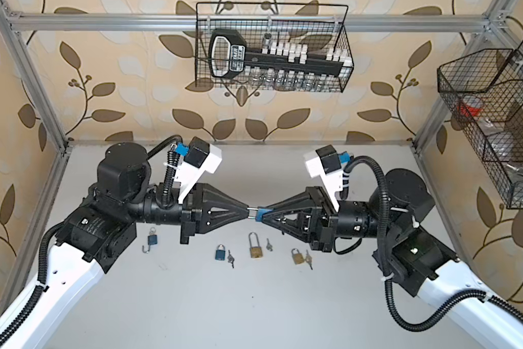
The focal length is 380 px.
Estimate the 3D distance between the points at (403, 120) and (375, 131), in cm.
8.7
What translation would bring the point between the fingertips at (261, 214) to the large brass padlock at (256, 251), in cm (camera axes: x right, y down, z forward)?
3.3, 13.0, 39.4
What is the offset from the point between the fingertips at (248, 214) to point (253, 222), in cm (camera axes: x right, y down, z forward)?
0.7, 1.3, 0.4
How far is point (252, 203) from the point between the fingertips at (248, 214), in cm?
1.8
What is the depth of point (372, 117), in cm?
118.6
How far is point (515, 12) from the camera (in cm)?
88.7
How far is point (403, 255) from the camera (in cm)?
52.6
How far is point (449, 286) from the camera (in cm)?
49.0
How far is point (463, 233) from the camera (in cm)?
106.7
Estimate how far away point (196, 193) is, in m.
0.552
